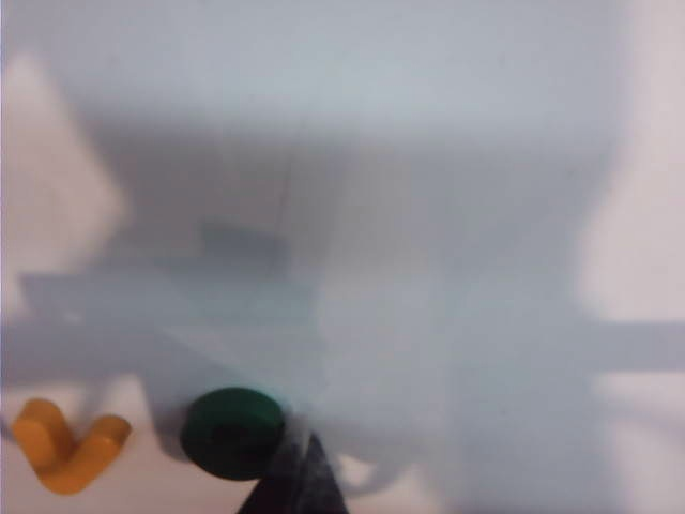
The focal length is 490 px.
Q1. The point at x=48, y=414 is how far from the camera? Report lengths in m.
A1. roughly 0.101 m

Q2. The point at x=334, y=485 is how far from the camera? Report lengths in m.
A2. roughly 0.082 m

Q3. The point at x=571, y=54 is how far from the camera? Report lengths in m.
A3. roughly 0.069 m

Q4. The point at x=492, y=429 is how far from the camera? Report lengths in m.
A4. roughly 0.109 m

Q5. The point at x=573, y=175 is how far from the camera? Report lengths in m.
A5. roughly 0.078 m

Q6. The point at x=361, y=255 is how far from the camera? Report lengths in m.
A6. roughly 0.085 m

